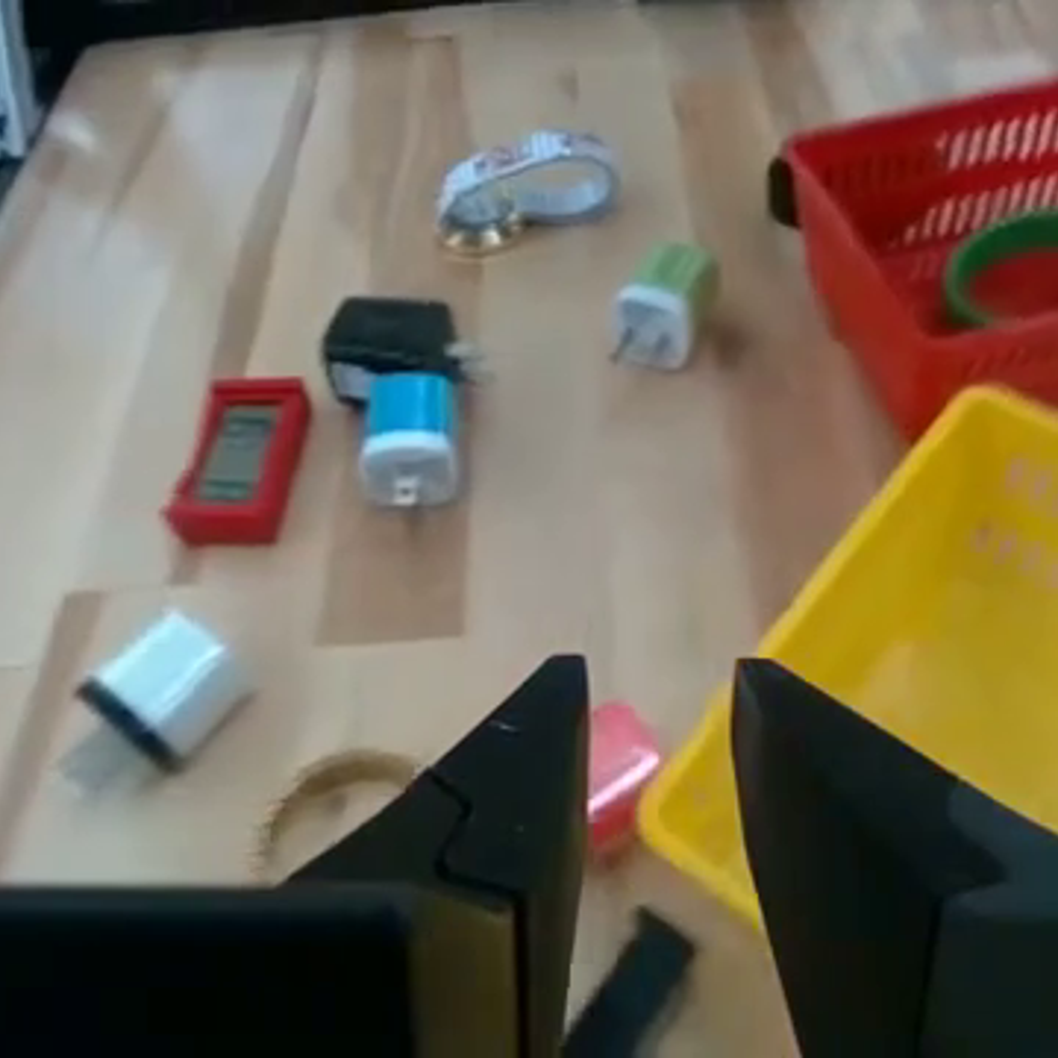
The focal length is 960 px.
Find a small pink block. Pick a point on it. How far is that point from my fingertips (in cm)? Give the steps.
Where the fingertips would meet: pixel (665, 699), depth ≈ 10.9 cm
Small pink block: pixel (624, 759), depth ≈ 23.2 cm
Forward = object depth - fingertip depth = 23.2 - 10.9 = 12.3 cm
Right of the fingertips ≈ 0.2 cm
Down from the fingertips ≈ 3.6 cm
Total distance = √(forward² + right² + down²) = √(12.3² + 0.2² + 3.6²) = 12.8 cm
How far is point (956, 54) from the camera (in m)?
0.46
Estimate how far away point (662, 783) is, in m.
0.20
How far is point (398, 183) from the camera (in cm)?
43.2
